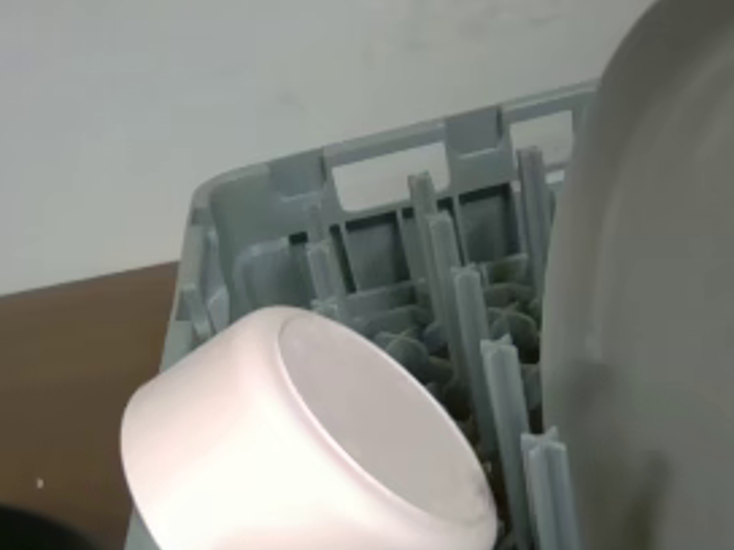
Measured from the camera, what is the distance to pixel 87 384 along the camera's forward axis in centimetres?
51.2

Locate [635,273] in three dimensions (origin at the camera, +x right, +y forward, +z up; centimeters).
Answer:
(8.6, 28.5, 0.0)

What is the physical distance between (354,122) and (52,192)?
0.733 ft

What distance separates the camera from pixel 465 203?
0.49 m

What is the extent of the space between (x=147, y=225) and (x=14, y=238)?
0.332ft

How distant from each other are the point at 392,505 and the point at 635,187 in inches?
5.29

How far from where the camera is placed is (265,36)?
0.58 m

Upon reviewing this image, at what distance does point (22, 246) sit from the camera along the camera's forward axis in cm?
64.6

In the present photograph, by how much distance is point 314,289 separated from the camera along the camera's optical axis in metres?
0.47

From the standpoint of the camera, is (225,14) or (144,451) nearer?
(144,451)

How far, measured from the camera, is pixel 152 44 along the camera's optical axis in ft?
1.91

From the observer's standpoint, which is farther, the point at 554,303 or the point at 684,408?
the point at 554,303

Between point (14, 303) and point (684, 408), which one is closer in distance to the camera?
point (684, 408)

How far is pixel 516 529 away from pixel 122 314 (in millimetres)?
358

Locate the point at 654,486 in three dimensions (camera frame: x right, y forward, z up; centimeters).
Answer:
(9.1, 27.6, -6.7)

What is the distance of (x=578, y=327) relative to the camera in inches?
12.29

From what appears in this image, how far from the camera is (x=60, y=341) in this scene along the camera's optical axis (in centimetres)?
56.9

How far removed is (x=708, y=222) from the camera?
0.806ft

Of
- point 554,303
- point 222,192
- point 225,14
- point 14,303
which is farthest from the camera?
point 14,303

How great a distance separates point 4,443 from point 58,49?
266 mm

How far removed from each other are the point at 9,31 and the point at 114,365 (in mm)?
236

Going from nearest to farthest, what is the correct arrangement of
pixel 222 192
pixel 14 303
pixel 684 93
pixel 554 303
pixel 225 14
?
pixel 684 93
pixel 554 303
pixel 222 192
pixel 225 14
pixel 14 303

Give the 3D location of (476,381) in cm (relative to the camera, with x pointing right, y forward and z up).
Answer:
(4.6, 36.9, -4.5)
